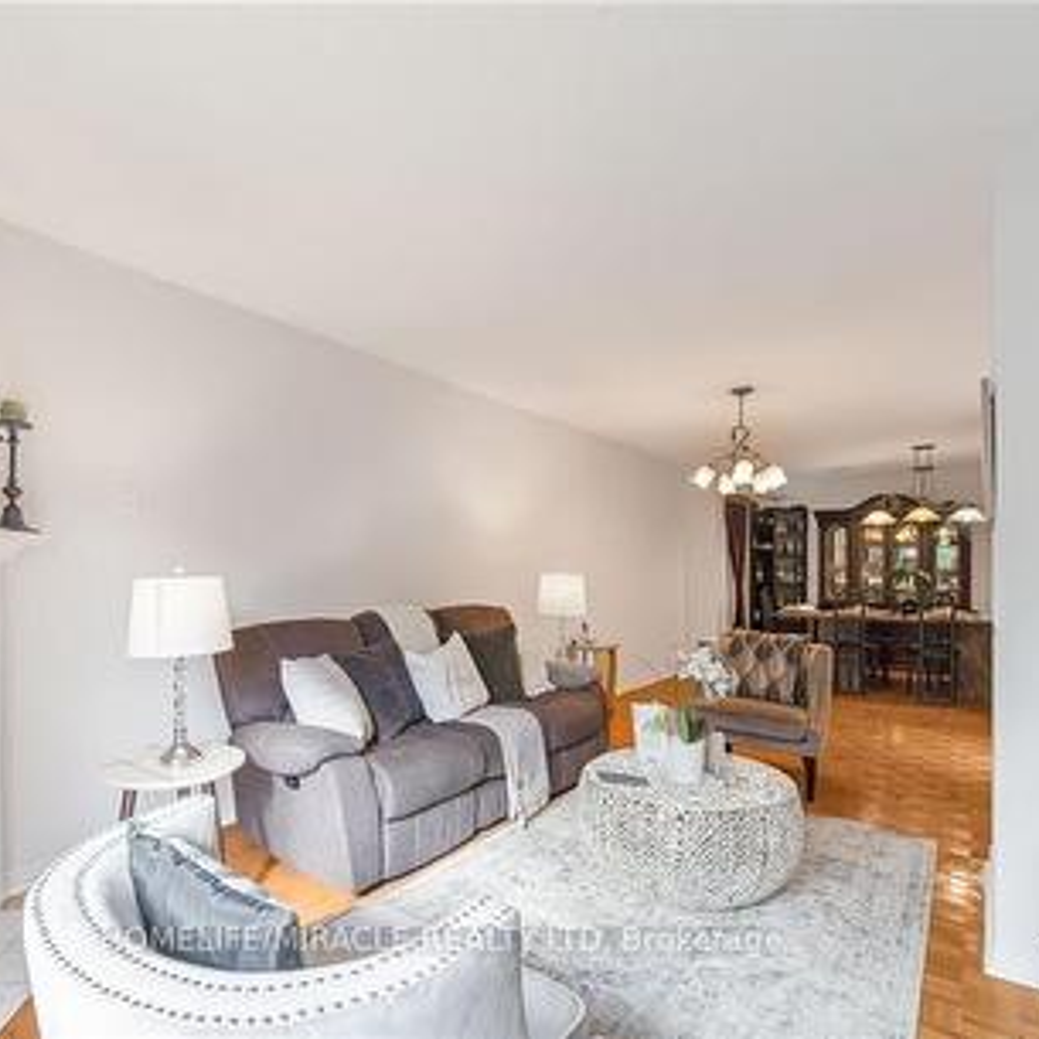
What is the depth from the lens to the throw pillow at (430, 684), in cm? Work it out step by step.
Edges: (423, 650), (446, 721)
Physical size parallel to the image plane ≈ 36.2 cm
Size in pixels = √((446 - 423)² + (721 - 650)²) = 75 px
Focal length ≈ 720 px
Depth = focal length × physical size / size in pixels = 720 × 36.2 / 75 = 347.5 cm
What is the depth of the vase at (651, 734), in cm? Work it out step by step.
Edges: (651, 701), (651, 766)
Physical size parallel to the image plane ≈ 25.2 cm
Size in pixels = 766 - 701 = 65 px
Depth = focal length × physical size / size in pixels = 720 × 25.2 / 65 = 279.1 cm
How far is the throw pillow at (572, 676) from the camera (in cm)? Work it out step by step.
Edges: (547, 675), (599, 676)
Physical size parallel to the image plane ≈ 30.5 cm
Size in pixels = √((599 - 547)² + (676 - 675)²) = 52 px
Depth = focal length × physical size / size in pixels = 720 × 30.5 / 52 = 422.3 cm
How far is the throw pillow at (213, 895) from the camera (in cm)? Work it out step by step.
Edges: (131, 885), (301, 931)
Physical size parallel to the image plane ≈ 27.3 cm
Size in pixels = √((301 - 131)² + (931 - 885)²) = 176 px
Depth = focal length × physical size / size in pixels = 720 × 27.3 / 176 = 111.7 cm
